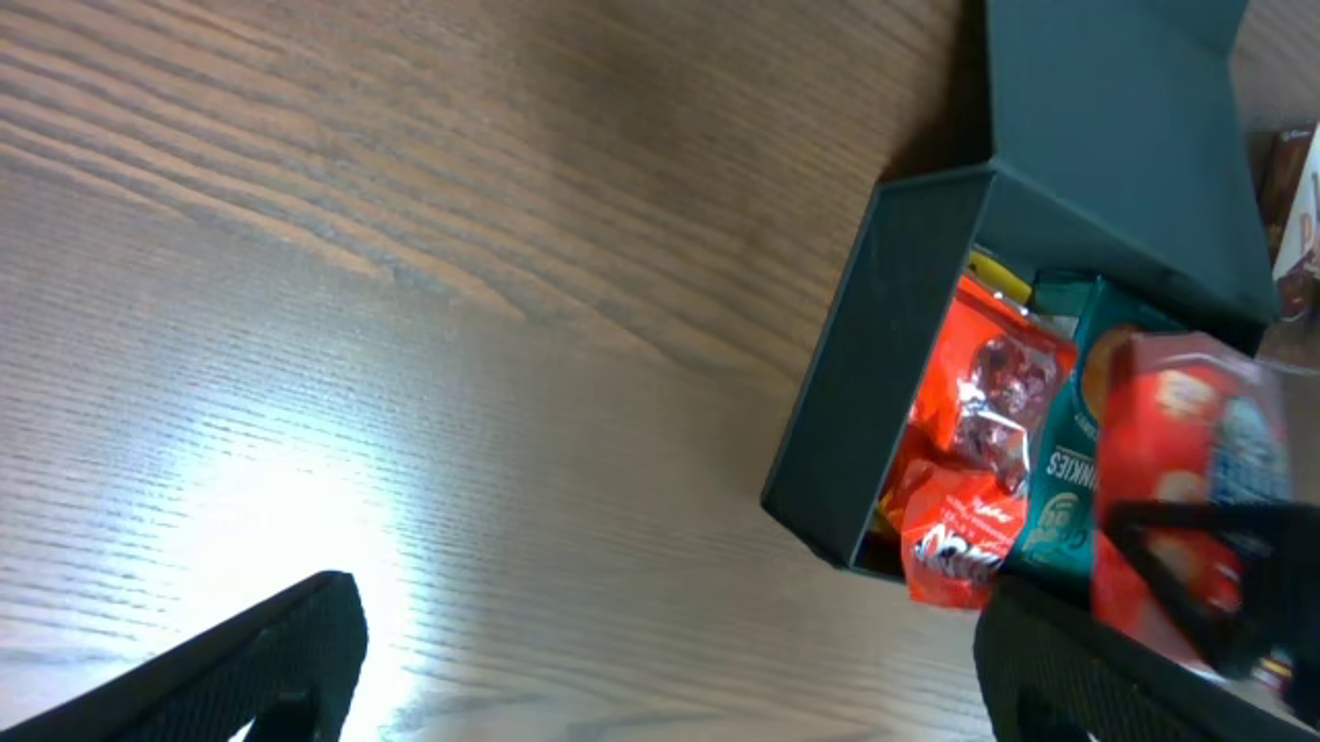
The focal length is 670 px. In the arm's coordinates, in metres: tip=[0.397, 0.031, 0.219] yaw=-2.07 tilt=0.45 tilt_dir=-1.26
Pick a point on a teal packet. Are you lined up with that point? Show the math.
Teal packet: pixel (1052, 555)
Going straight down, the gripper lands at: (507, 381)
Gap right in the image ≈ 0.277 m
Gap up in the image ≈ -0.097 m
Image right, in the arm's axes = (cos(yaw), sin(yaw)) = (cos(-2.07), sin(-2.07)) = (-0.479, -0.878)
Image up, in the arm's axes = (-sin(yaw), cos(yaw)) = (0.878, -0.479)
Move = gap right · image right + gap up · image up = 0.277 · (-0.479, -0.878) + (-0.097) · (0.878, -0.479) = (-0.218, -0.197) m
Goal = tip + move = (0.397, 0.031) + (-0.218, -0.197) = (0.179, -0.166) m
Length of the move = √((-0.218)² + (-0.197)²) = 0.294 m
Lined up (within 0.02 m)? 0.294 ≥ 0.02, so no
